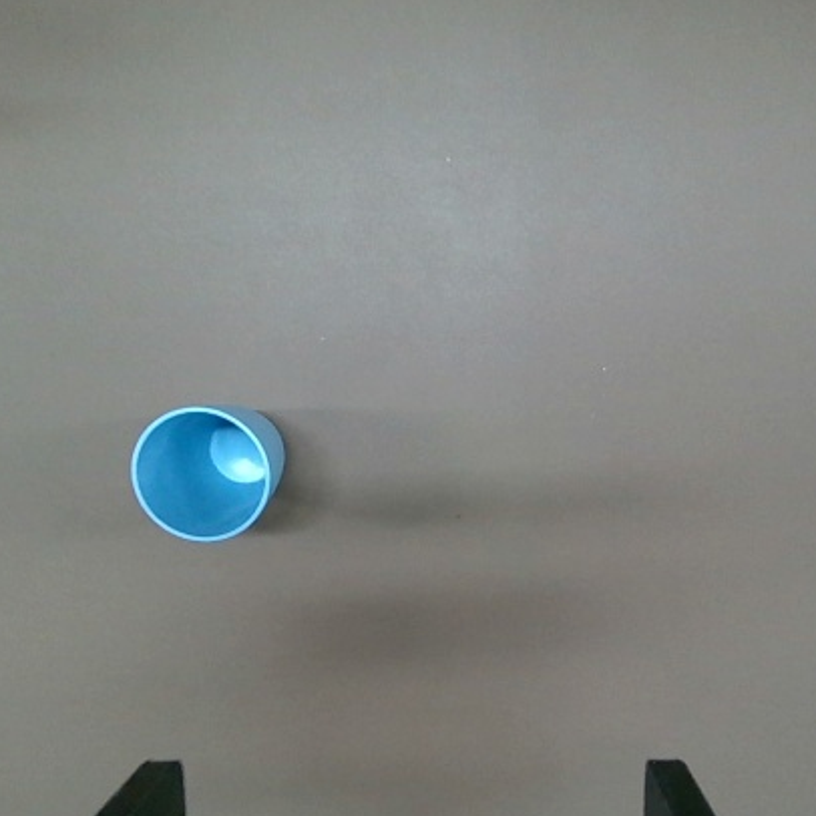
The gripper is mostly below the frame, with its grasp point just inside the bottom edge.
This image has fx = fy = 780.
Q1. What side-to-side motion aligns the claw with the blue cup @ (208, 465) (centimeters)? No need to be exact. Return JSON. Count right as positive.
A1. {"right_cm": -17}

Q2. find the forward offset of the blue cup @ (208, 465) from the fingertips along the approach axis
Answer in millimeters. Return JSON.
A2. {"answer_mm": 377}

